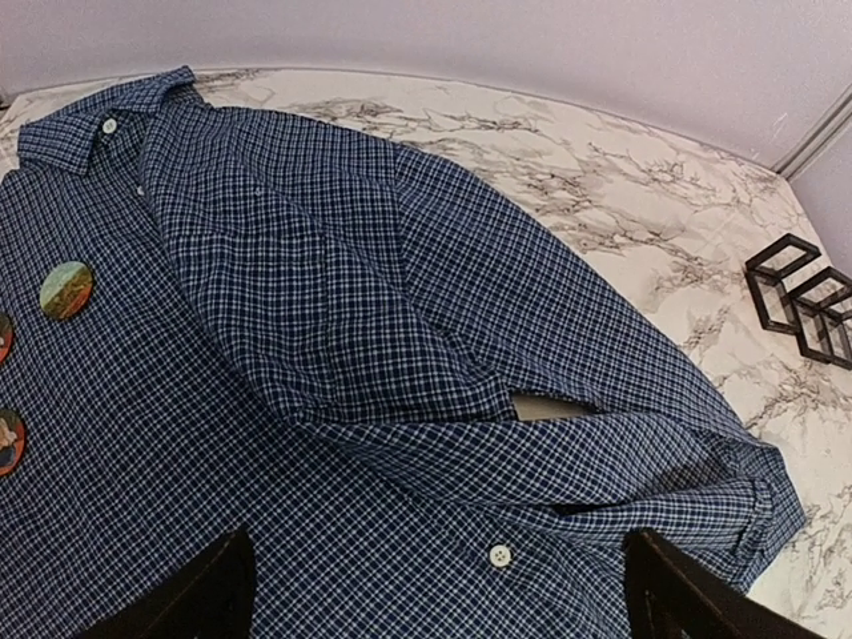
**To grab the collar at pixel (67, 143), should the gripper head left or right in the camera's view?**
Left.

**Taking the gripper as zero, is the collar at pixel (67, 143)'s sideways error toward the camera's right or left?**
Left.

